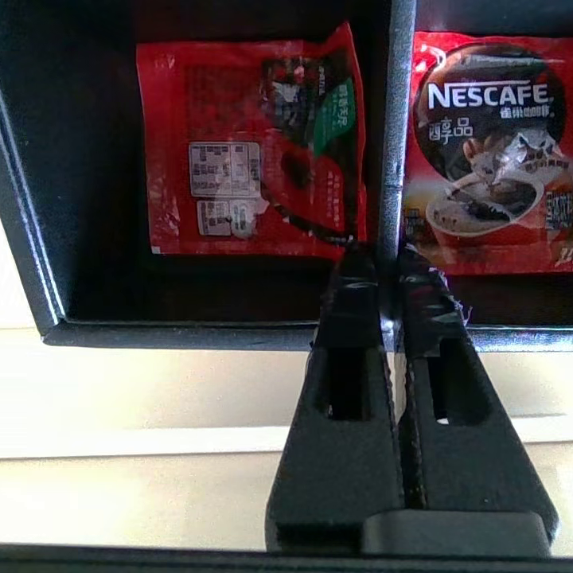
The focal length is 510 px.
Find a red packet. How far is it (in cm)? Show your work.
Pixel: (500, 138)
Edges: (496, 273), (512, 37)
Apparent size = √((512 − 496)² + (273 − 37)²) = 237 px
Physical size ≈ 7.7 cm
Depth = focal length × physical size ÷ apparent size = 510 × 7.7 ÷ 237 = 16.6 cm
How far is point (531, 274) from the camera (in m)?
0.176
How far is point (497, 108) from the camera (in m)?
0.167
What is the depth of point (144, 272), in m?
0.175
